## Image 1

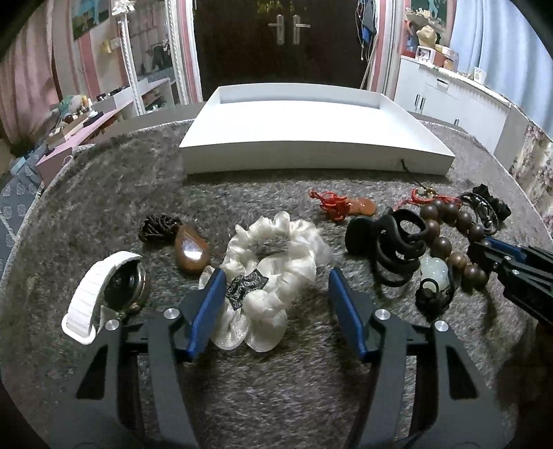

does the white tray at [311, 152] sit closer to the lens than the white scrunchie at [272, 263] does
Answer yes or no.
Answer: No
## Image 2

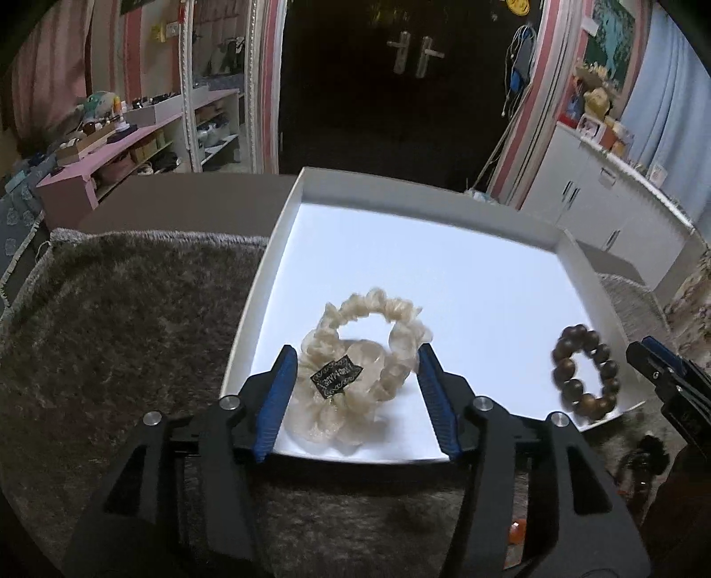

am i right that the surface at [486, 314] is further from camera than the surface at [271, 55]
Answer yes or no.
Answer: No
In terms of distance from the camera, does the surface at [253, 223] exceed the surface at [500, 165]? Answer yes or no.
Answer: No
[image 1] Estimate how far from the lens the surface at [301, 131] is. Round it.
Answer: I'd say 27 centimetres.
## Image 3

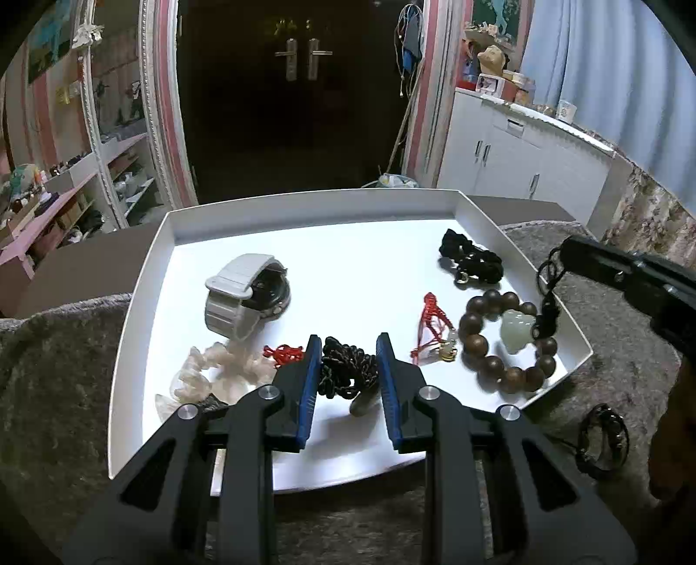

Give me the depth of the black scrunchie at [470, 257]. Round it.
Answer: Looks like 23 centimetres.
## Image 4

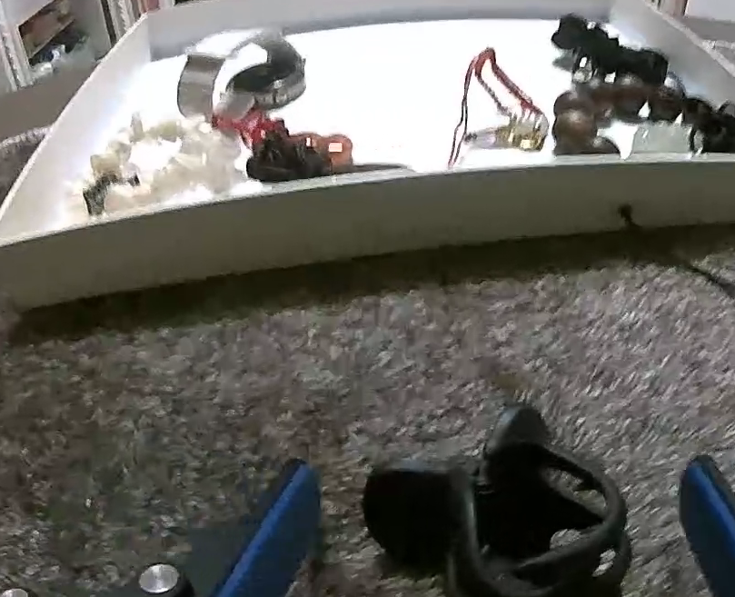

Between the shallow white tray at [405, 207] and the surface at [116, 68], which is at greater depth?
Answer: It would be the surface at [116, 68].
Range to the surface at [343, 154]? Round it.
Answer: That's 22 centimetres.
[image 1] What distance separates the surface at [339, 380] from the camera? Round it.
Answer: Maybe 9 centimetres.
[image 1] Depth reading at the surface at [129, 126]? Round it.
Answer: Approximately 34 centimetres.
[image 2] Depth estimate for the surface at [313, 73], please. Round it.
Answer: The depth is 122 centimetres.
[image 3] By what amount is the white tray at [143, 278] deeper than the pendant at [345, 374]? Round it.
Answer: Around 4 centimetres deeper.
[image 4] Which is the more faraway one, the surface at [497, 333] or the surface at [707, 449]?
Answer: The surface at [497, 333] is the farther one.
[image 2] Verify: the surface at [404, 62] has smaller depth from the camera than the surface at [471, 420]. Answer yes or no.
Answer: No
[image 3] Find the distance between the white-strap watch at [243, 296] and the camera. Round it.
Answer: Close to 13 centimetres.
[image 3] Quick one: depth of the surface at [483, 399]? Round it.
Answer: Close to 15 centimetres.
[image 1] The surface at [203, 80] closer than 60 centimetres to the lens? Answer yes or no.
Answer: No
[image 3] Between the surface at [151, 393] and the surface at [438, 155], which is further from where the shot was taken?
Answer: The surface at [438, 155], I'd say.
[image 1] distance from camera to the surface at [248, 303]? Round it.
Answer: It's 10 centimetres away.
